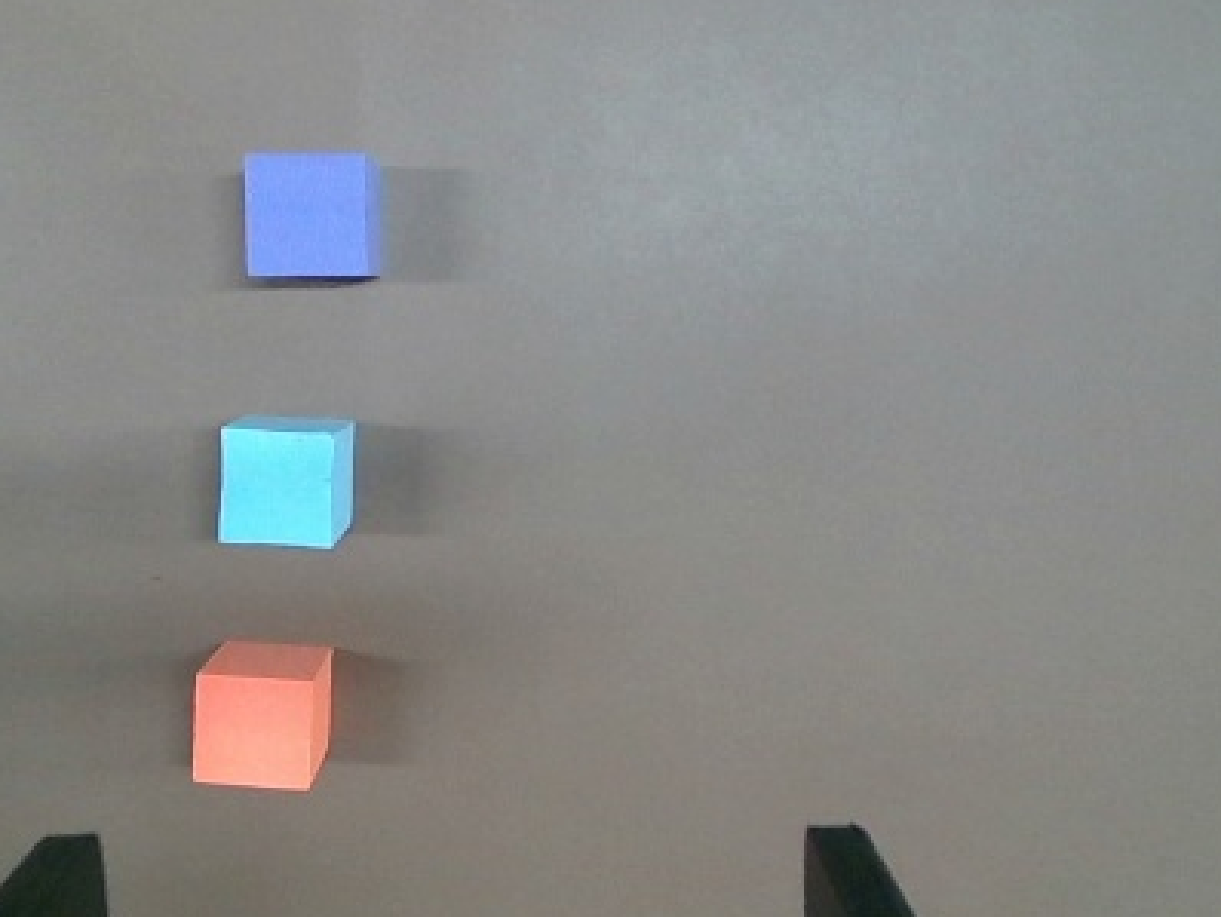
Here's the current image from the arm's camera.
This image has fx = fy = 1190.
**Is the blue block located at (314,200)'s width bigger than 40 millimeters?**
Yes.

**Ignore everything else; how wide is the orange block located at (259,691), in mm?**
About 68 millimeters.

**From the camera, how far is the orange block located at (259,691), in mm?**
About 618 millimeters.

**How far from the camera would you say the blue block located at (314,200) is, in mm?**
About 587 millimeters.

